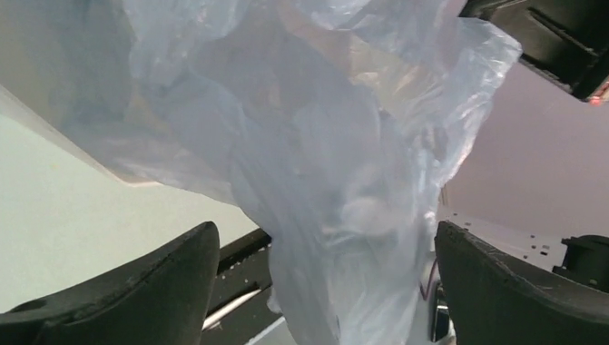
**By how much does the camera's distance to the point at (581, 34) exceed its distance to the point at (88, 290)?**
The depth of the point at (581, 34) exceeds that of the point at (88, 290) by 12.5 cm.

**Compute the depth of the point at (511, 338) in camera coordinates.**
In this image, the depth of the point at (511, 338) is roughly 8.2 cm.

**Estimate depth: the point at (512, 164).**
The point at (512, 164) has a depth from the camera of 78.2 cm.

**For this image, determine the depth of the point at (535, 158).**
The point at (535, 158) appears at a camera distance of 74.3 cm.

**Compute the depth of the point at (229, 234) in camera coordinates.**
The point at (229, 234) has a depth from the camera of 54.8 cm.

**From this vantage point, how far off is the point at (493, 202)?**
Seen from the camera, the point at (493, 202) lies at a depth of 84.2 cm.

